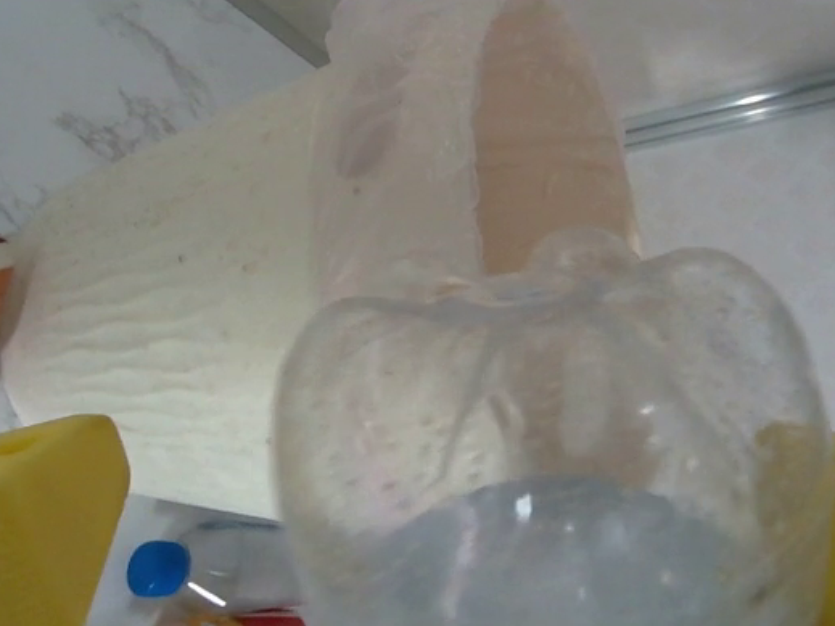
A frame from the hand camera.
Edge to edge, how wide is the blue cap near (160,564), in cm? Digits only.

3.5

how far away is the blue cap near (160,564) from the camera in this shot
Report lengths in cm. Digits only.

36.9

